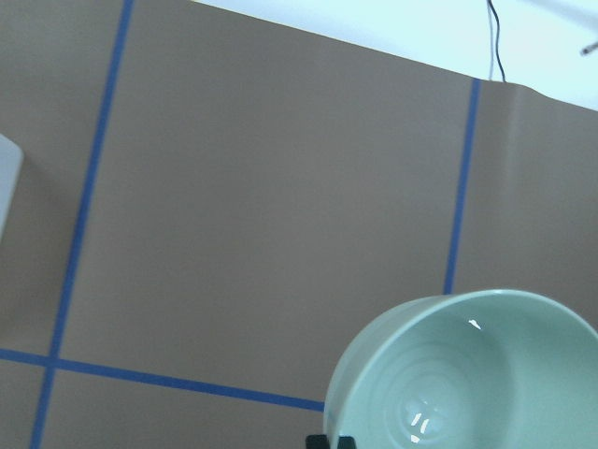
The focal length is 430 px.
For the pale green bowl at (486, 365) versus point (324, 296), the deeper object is point (324, 296).
